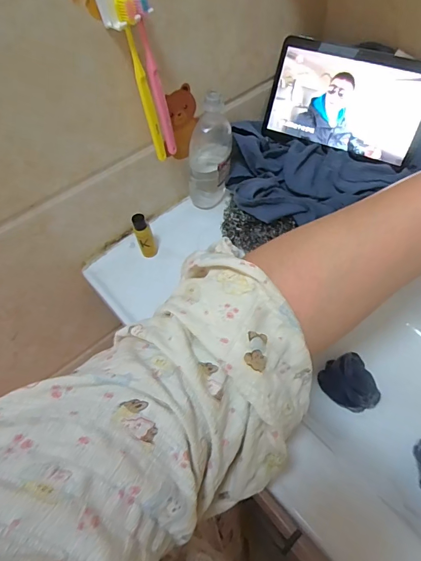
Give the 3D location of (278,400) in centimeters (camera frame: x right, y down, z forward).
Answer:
(4.8, 8.4, 27.6)

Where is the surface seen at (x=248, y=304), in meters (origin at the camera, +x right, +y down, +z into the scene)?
(0.027, 0.017, 0.277)

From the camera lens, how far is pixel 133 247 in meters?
0.559

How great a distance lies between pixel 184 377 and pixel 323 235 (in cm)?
15.0

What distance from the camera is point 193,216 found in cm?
59.3

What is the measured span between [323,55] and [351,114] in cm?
9.0

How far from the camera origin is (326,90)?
1.766 ft

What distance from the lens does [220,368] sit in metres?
0.263

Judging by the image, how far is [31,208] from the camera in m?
0.445

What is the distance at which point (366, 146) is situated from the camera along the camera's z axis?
1.786 feet

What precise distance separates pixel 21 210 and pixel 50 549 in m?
0.366

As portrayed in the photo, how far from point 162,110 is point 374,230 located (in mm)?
291

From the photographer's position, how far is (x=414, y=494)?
1.513 ft

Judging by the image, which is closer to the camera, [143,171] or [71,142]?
[71,142]

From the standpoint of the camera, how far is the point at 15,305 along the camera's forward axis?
1.697 ft

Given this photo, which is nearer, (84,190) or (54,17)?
(54,17)

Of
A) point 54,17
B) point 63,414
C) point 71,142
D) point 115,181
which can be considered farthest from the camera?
point 115,181

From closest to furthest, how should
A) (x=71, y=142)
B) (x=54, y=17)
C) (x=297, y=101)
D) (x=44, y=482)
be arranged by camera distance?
(x=44, y=482) < (x=54, y=17) < (x=71, y=142) < (x=297, y=101)

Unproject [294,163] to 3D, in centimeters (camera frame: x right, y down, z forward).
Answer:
(12.2, -17.0, 54.8)

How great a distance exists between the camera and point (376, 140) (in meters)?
0.537

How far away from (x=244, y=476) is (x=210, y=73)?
1.513 feet

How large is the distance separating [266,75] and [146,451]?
1.756 feet

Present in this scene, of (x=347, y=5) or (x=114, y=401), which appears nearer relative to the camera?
(x=114, y=401)
